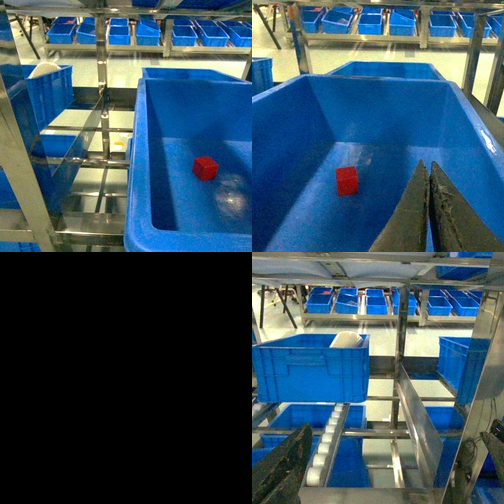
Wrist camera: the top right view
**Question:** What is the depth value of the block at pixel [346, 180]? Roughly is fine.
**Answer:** 41 cm.

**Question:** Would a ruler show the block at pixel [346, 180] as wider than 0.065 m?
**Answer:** No.

